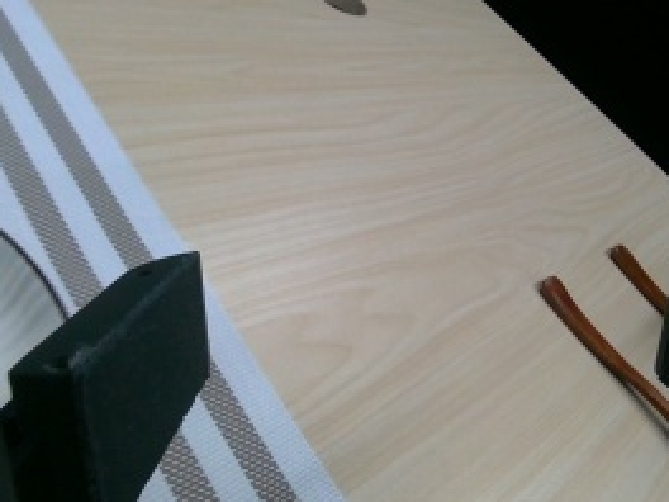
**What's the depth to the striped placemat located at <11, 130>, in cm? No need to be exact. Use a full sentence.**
Seen from the camera, the striped placemat located at <11, 130> lies at a depth of 25 centimetres.

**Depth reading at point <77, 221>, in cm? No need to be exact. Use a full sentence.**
As far as I can tell, point <77, 221> is 23 centimetres from the camera.

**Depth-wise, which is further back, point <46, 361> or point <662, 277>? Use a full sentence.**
Ranking point <46, 361> and point <662, 277> by depth, the farther comes out as point <662, 277>.

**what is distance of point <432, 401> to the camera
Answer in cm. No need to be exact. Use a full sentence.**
The range from the camera to point <432, 401> is 24 centimetres.

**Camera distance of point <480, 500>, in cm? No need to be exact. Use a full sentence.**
Point <480, 500> is at a depth of 22 centimetres.

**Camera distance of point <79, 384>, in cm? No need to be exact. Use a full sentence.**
Seen from the camera, point <79, 384> lies at a depth of 6 centimetres.

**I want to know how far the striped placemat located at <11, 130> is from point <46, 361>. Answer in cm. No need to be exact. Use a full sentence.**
The vector from the striped placemat located at <11, 130> to point <46, 361> has a length of 22 centimetres.

